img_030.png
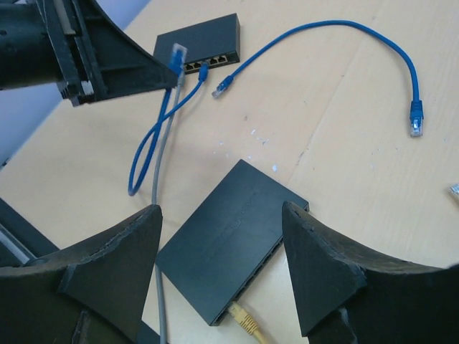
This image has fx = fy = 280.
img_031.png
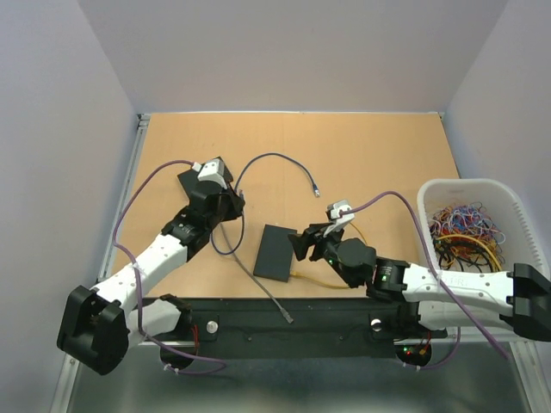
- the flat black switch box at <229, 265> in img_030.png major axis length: 156 millimetres
